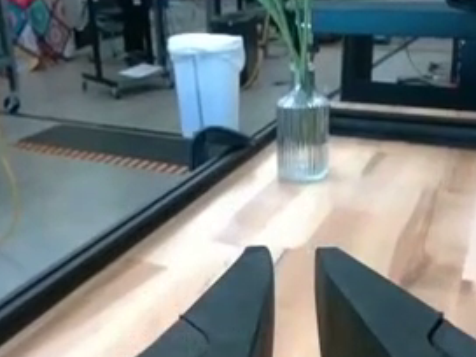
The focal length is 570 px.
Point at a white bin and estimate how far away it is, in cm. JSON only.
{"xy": [209, 55], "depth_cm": 320.4}
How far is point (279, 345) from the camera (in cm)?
37.1
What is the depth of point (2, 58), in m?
4.229
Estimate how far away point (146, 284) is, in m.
0.446
